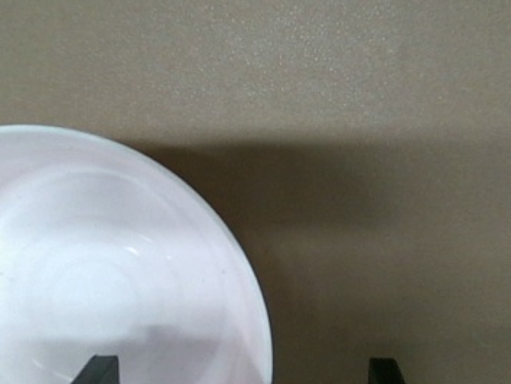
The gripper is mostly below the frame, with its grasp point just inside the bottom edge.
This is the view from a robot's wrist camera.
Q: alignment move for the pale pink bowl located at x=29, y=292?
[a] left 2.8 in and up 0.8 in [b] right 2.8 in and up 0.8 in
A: a
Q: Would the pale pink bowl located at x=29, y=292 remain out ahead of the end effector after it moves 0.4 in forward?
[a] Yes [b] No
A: a
